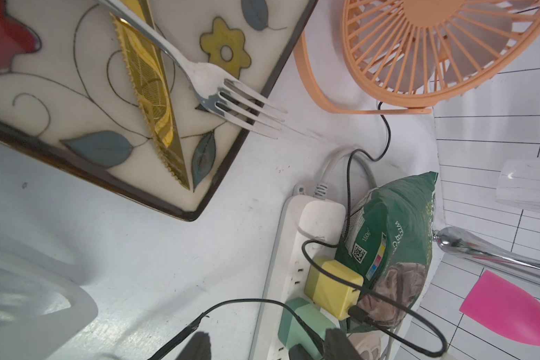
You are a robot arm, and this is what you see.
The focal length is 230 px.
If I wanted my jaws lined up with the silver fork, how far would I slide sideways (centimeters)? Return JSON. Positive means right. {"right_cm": -2.9}
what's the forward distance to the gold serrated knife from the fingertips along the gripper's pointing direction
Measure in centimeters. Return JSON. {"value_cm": 7.5}
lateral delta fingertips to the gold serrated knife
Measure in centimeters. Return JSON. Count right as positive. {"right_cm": -5.3}
